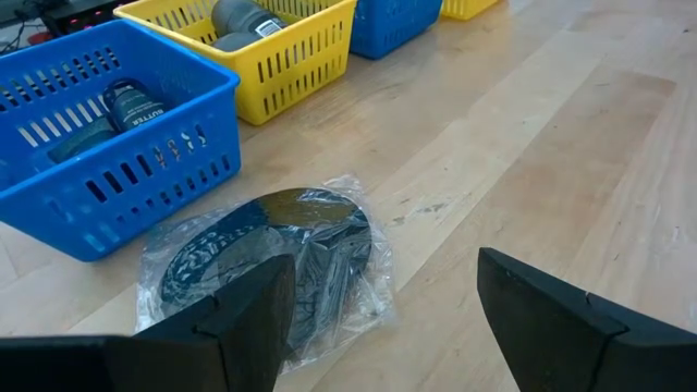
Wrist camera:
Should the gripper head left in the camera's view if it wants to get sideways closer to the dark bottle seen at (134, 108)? yes
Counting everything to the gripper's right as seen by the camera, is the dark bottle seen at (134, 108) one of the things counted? no
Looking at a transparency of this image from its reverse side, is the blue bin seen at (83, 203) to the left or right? right
